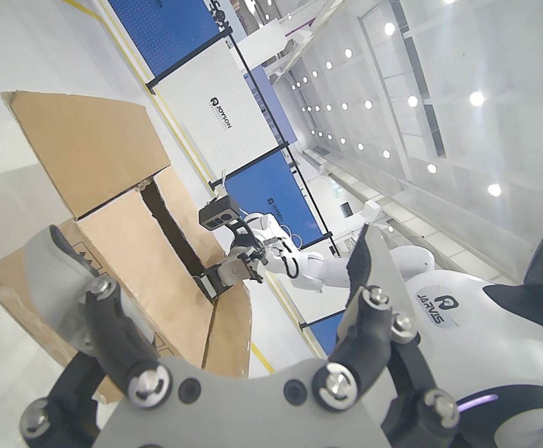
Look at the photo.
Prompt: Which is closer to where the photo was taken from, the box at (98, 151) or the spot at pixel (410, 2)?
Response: Of the spot at pixel (410, 2) and the box at (98, 151), the one nearer the lens is the box at (98, 151).

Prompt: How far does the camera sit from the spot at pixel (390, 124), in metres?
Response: Relative to the camera, the spot at pixel (390, 124) sits at a depth of 6.324 metres.

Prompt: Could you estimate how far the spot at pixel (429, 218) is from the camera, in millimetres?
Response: In this image, the depth of the spot at pixel (429, 218) is roughly 6797 millimetres.

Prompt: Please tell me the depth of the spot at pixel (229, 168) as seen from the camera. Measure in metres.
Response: The estimated depth of the spot at pixel (229, 168) from the camera is 3.246 metres.

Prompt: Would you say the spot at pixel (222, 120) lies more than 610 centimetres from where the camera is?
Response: No.

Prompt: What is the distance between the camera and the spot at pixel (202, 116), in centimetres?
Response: The distance between the lens and the spot at pixel (202, 116) is 291.0 centimetres.

